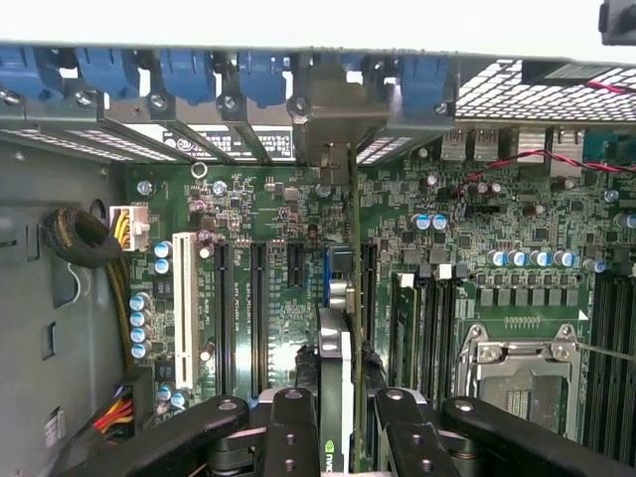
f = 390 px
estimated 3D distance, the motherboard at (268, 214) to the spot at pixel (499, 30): 16.6 cm
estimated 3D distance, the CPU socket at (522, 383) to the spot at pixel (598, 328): 5.7 cm
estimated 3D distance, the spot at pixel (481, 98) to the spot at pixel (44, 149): 17.9 cm
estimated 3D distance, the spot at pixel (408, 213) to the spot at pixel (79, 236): 16.7 cm
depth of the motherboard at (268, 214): 22.5 cm
